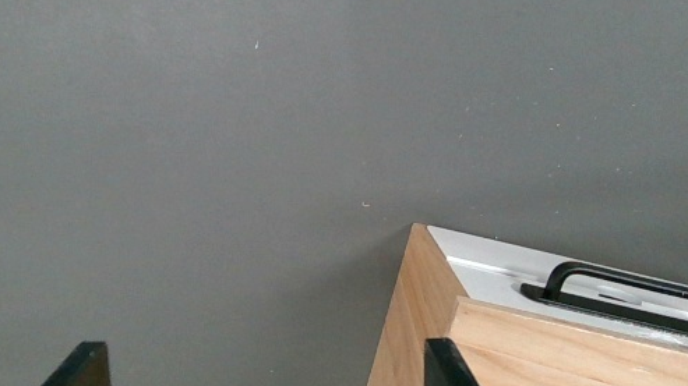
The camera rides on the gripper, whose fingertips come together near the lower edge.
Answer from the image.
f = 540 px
Q: What's the spacing between the jaw tips and the black handle in inches?
A: approximately 13.6 inches
